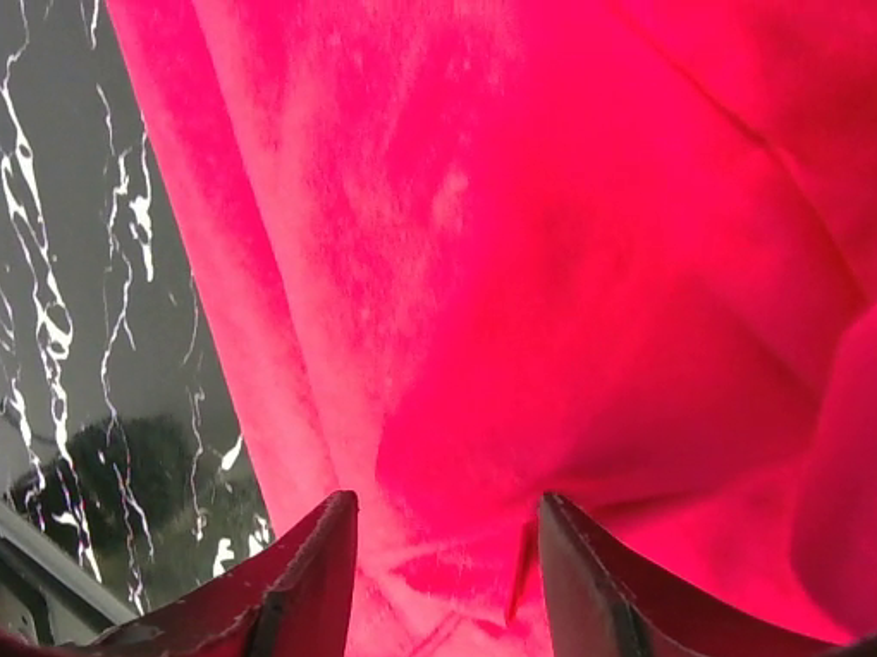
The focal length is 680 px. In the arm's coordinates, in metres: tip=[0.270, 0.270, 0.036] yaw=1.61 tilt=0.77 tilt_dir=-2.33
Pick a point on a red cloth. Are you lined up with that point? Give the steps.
Red cloth: at (590, 250)
Going straight down, the gripper lands at: (461, 497)
Gap right in the image ≈ 0.027 m
Gap up in the image ≈ 0.056 m
Image right, in the arm's axes = (cos(yaw), sin(yaw)) = (cos(1.61), sin(1.61)) = (-0.039, 0.999)
Image up, in the arm's axes = (-sin(yaw), cos(yaw)) = (-0.999, -0.039)
Move = gap right * image right + gap up * image up = 0.027 * (-0.039, 0.999) + 0.056 * (-0.999, -0.039) = (-0.057, 0.025) m
Goal = tip + move = (0.270, 0.270) + (-0.057, 0.025) = (0.213, 0.295) m
Length of the move = sqrt((-0.057)^2 + 0.025^2) = 0.062 m
Lined up (within 0.02 m)? 0.062 >= 0.02, so no
